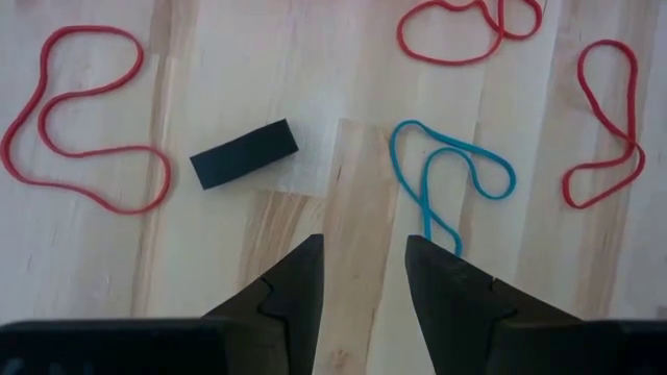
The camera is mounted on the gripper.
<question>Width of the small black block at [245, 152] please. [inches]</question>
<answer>I'd say 0.7 inches.</answer>
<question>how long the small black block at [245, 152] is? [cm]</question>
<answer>5.4 centimetres or so.</answer>
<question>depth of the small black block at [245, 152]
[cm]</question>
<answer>It's about 17.6 centimetres away.</answer>
